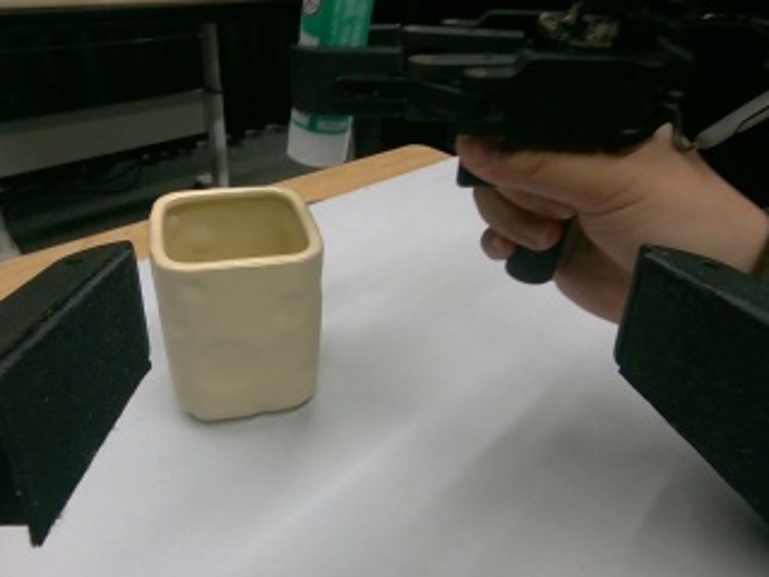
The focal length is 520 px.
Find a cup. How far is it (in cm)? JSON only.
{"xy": [236, 239], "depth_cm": 31.5}
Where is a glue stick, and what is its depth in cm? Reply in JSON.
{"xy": [320, 150], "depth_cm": 23.5}
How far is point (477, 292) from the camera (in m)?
0.42
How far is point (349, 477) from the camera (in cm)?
27.4
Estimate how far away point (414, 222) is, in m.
0.52
